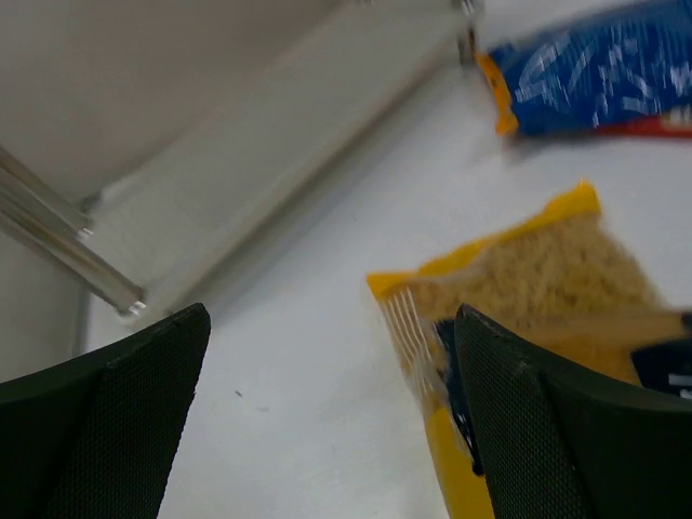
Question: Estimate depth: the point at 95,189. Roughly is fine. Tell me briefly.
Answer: The distance between the lens and the point at 95,189 is 0.64 m.

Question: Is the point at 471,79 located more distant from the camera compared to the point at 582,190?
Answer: Yep

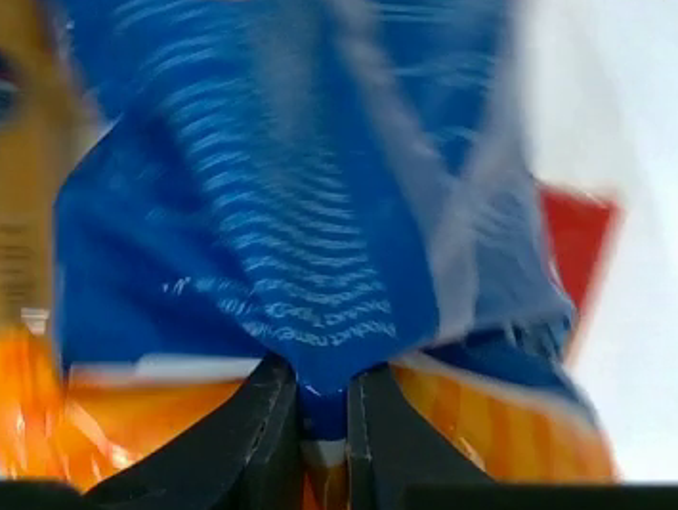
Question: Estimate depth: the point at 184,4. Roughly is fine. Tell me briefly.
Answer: The distance between the lens and the point at 184,4 is 0.16 m.

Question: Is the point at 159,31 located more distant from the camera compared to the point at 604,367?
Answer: Nope

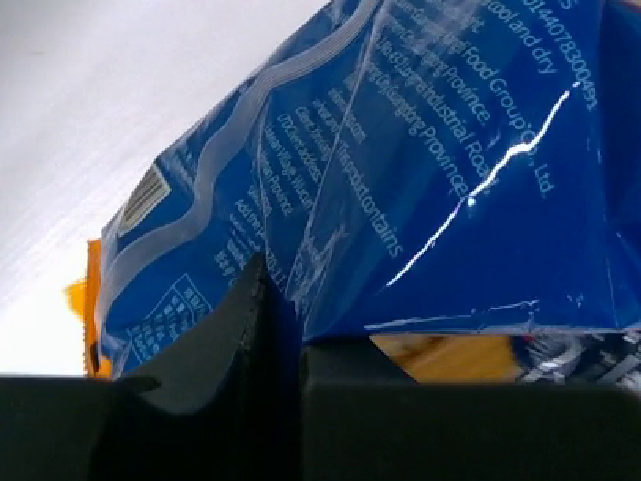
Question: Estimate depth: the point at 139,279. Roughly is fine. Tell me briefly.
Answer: The distance between the lens and the point at 139,279 is 0.16 m.

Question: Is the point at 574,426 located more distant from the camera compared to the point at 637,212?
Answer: Nope

